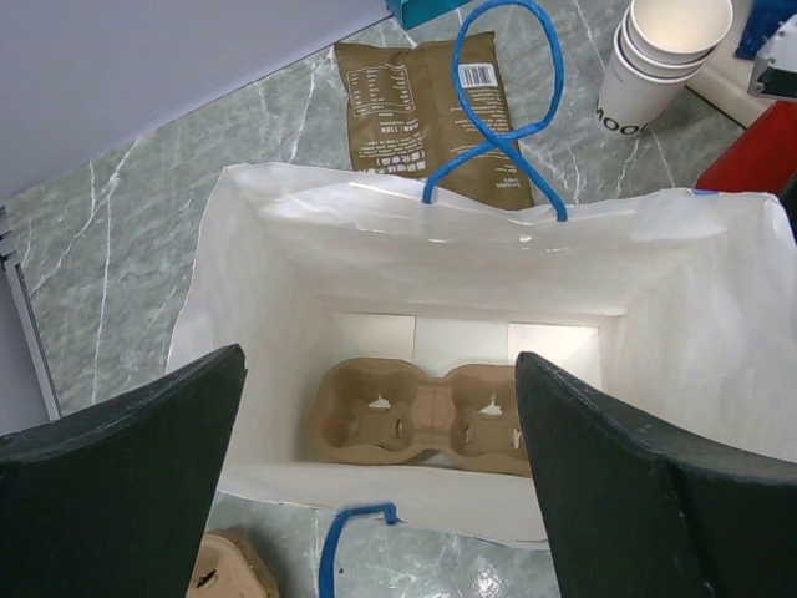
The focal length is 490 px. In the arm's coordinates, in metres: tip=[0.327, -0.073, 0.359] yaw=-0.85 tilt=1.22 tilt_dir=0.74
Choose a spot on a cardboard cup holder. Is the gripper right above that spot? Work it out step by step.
Cardboard cup holder: at (380, 411)
Spot straight below the gripper: (415, 431)
Gap right in the image ≈ -0.036 m
Gap up in the image ≈ 0.022 m
Image right, in the arm's axes = (cos(yaw), sin(yaw)) = (cos(-0.85), sin(-0.85)) = (0.660, -0.751)
Image up, in the arm's axes = (-sin(yaw), cos(yaw)) = (0.751, 0.660)
Move = gap right × image right + gap up × image up = -0.036 × (0.660, -0.751) + 0.022 × (0.751, 0.660) = (-0.007, 0.042) m
Target = tip + move = (0.327, -0.073) + (-0.007, 0.042) = (0.320, -0.031) m
Length of the move = √((-0.007)² + 0.042²) = 0.043 m
Lined up (within 0.02 m)? 0.043 ≥ 0.02, so no
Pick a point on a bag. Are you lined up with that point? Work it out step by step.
Bag: at (656, 295)
Spot straight below the gripper: (415, 431)
Gap right in the image ≈ 0.174 m
Gap up in the image ≈ 0.086 m
Image right, in the arm's axes = (cos(yaw), sin(yaw)) = (cos(-0.85), sin(-0.85)) = (0.660, -0.751)
Image up, in the arm's axes = (-sin(yaw), cos(yaw)) = (0.751, 0.660)
Move = gap right × image right + gap up × image up = 0.174 × (0.660, -0.751) + 0.086 × (0.751, 0.660) = (0.179, -0.074) m
Target = tip + move = (0.327, -0.073) + (0.179, -0.074) = (0.506, -0.147) m
Length of the move = √(0.179² + (-0.074)²) = 0.194 m
Lined up (within 0.02 m)? 0.194 ≥ 0.02, so no
